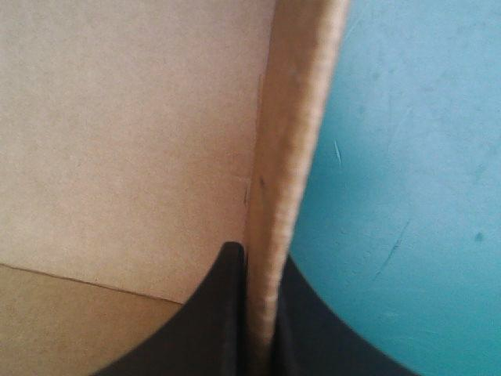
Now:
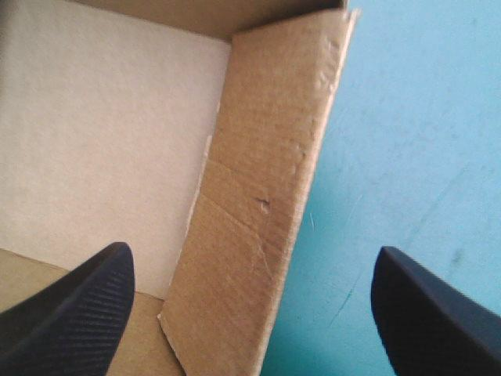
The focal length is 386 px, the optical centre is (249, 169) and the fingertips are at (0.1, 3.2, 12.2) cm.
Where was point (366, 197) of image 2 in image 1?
[417, 110]
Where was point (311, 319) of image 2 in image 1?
[345, 279]
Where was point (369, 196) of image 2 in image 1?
[421, 109]
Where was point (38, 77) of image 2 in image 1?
out of view
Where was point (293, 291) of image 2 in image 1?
[317, 245]
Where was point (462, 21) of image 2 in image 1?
out of view
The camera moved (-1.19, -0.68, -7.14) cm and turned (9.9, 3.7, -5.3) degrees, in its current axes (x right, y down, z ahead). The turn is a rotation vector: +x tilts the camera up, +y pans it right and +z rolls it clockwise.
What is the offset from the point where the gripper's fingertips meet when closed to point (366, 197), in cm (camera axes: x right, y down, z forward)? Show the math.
Same point in image 1: (417, 110)
Lens distortion: small
Without the rotation = (417, 110) rotated by (-9.9, -3.7, 5.3) degrees = (388, 192)
Parallax in x = 388 - 366 = 22 px
Pixels from centre = 388 - 249 = 139 px
Depth = (focal length · move right - pixels from centre · move ahead) / parallax = (386 · (-1.19) - 139 · (-7.14)) / 22 = (-459.34 - (-992.46)) / 22 = 533.12 / 22 = 24.2 cm
Right of the camera = (x - centre x) · depth / focal length = (366 - 249) · 24.2 / 386 = 7.3 cm
Down from the camera = (y - centre y) · depth / focal length = (197 - 169) · 24.2 / 386 = 1.8 cm
Offset = (right, down, depth) - fingertips = (7.3, 1.8, 24.2) - (0.1, 3.2, 12.2) = (7.2, -1.4, 12.0) cm
Between the fingers? no
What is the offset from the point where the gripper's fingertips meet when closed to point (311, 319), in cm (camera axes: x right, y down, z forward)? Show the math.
Same point in image 1: (345, 279)
Lens distortion: small
Without the rotation = (345, 279) rotated by (-9.9, -3.7, 5.3) degrees = (310, 361)
Parallax in y = 361 - 319 = 42 px
Pixels from centre = 361 - 169 = 192 px
Depth = (focal length · move down - pixels from centre · move ahead) / parallax = (386 · (-0.68) - 192 · (-7.14)) / 42 = (-262.48 - (-1370.88)) / 42 = 1108.4 / 42 = 26.4 cm
Right of the camera ≈ 4.2 cm
Down from the camera ≈ 10.1 cm
Offset = (right, down, depth) - fingertips = (4.2, 10.1, 26.4) - (0.1, 3.2, 12.2) = (4.1, 6.9, 14.2) cm
Between the fingers? no
